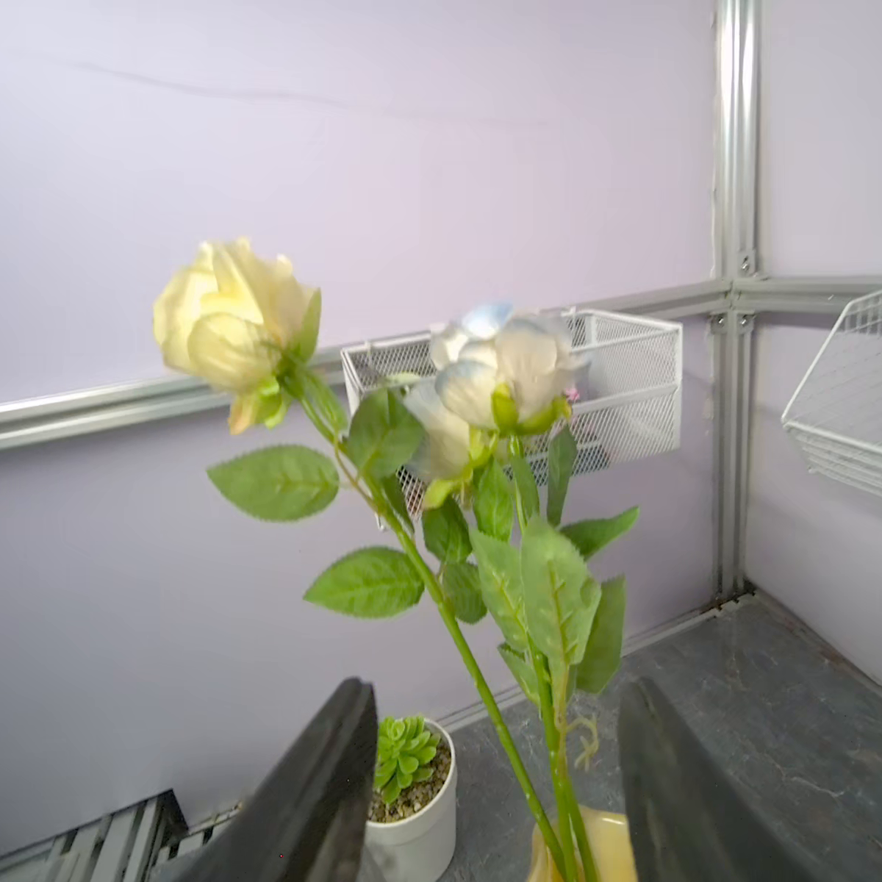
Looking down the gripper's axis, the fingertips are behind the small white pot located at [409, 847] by 5 inches.
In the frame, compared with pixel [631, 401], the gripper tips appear lower.
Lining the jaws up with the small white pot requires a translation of 2 inches to the left and 13 inches down.
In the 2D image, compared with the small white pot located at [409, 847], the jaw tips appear higher.
